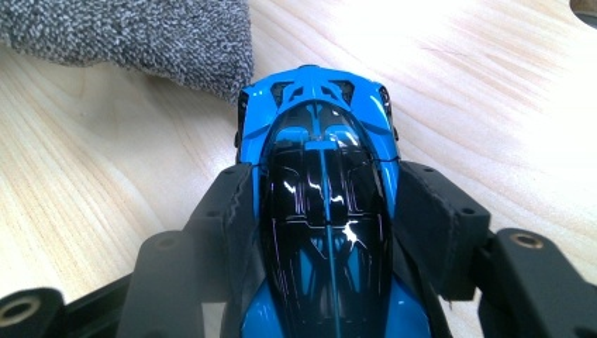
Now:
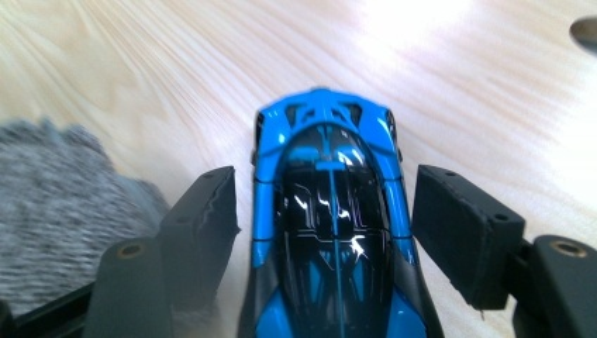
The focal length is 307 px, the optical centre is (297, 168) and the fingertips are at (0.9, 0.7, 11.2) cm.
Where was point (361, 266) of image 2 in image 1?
[356, 254]
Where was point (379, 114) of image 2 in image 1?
[373, 91]
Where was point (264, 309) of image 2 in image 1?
[250, 304]
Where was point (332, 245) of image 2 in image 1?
[325, 232]
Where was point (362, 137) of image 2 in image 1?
[355, 115]
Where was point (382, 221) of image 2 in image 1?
[378, 205]
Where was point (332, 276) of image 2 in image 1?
[325, 266]
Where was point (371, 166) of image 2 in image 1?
[365, 146]
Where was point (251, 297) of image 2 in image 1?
[237, 292]
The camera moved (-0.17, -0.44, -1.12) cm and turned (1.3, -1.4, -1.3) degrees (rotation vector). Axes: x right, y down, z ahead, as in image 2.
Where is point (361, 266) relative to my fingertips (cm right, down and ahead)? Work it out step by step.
Same point in image 1: (356, 254)
Lens distortion: small
Without the rotation = (356, 254) rotated by (-1.3, 1.4, 1.3) degrees = (362, 263)
Parallax in y = 263 - 266 = -3 px, too small to triangulate
Depth by eye ~ 10.2 cm
Right of the camera = (x - centre x) * depth / focal length = (361 - 297) * 10.2 / 307 = 2.1 cm
Down from the camera = (y - centre y) * depth / focal length = (266 - 168) * 10.2 / 307 = 3.3 cm
From the fingertips = (right, down, depth) - fingertips = (2.1, 3.3, 10.2) - (0.9, 0.7, 11.2) = (1.2, 2.6, -1.0) cm
Between the fingers? no
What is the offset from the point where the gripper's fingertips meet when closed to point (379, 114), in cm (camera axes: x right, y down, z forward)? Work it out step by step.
Same point in image 1: (373, 91)
Lens distortion: small
Without the rotation = (373, 91) rotated by (-1.3, 1.4, 1.3) degrees = (382, 100)
Parallax in y = 100 - 114 = -14 px
Pixels from centre = 100 - 168 = -68 px
Depth = (focal length * move down - pixels from centre * move ahead) / parallax = (307 * (-0.44) - (-68) * (-1.12)) / (-14) = (-135.08 - 76.16) / (-14) = -211.24 / (-14) = 15.1 cm
Right of the camera = (x - centre x) * depth / focal length = (379 - 297) * 15.1 / 307 = 4.0 cm
Down from the camera = (y - centre y) * depth / focal length = (114 - 168) * 15.1 / 307 = -2.7 cm
From the fingertips = (right, down, depth) - fingertips = (4.0, -2.7, 15.1) - (0.9, 0.7, 11.2) = (3.1, -3.4, 3.9) cm
Between the fingers? no
